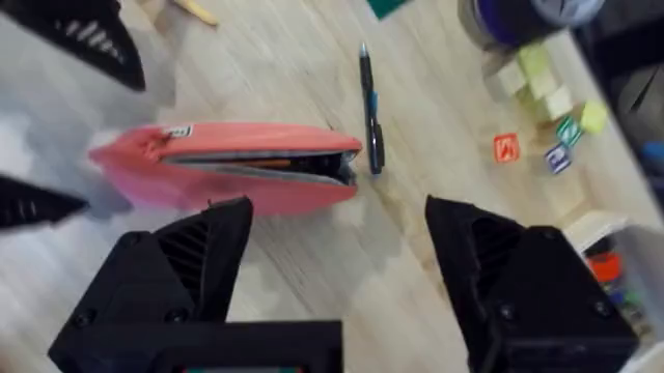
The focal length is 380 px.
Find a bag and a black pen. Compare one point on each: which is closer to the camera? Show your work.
Bag: at (229, 164), depth ≈ 30.4 cm
Black pen: at (369, 109), depth ≈ 41.4 cm
Compare the depths: 30.4 < 41.4
Closer to the camera: bag
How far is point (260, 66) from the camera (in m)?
0.393
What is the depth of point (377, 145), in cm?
41.5
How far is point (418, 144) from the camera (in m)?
0.434
